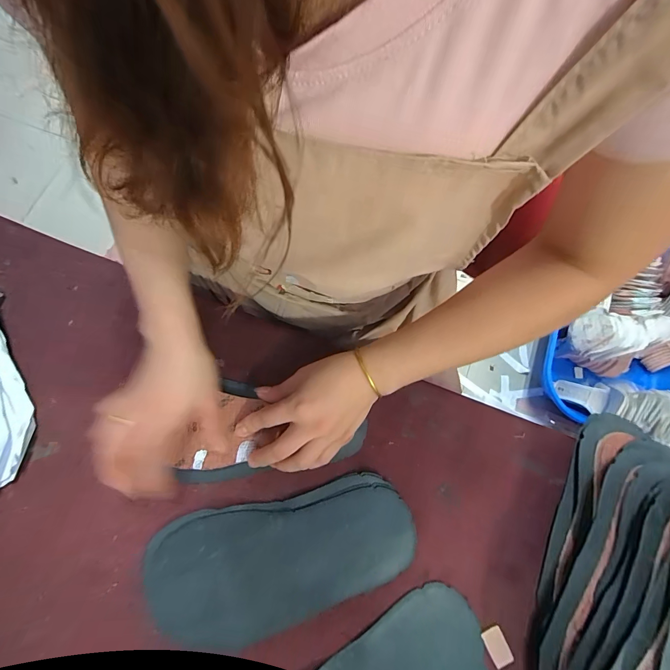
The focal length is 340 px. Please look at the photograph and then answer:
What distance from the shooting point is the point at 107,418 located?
29.1 cm

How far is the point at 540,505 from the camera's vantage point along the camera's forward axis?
34.9 cm

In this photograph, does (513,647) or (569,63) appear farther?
(513,647)

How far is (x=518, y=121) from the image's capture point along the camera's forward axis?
0.472ft

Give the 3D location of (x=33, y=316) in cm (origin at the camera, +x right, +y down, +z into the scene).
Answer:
(-33.8, -2.1, 37.9)

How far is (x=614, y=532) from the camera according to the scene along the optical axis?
294mm

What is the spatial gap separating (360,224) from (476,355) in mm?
176

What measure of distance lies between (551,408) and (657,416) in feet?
0.89

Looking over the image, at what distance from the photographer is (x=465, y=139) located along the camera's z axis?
15.0 centimetres

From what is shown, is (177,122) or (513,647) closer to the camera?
(177,122)

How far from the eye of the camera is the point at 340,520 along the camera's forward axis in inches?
12.93

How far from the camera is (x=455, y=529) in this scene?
0.34 m

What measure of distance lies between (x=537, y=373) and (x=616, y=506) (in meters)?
0.86

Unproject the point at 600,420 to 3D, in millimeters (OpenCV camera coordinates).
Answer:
(288, 93, 367)

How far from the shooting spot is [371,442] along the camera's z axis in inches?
14.13

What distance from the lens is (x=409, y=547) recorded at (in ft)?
1.07

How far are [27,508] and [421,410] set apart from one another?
1.334ft

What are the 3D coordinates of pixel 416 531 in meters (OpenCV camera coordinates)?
(0.081, 0.195, 0.336)

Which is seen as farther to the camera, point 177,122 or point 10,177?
point 10,177

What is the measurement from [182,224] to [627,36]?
0.20m

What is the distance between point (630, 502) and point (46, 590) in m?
0.53

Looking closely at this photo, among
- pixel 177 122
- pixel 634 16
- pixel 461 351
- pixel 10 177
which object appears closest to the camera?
pixel 634 16

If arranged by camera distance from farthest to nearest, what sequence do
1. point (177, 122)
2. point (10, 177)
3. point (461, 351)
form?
point (10, 177), point (461, 351), point (177, 122)
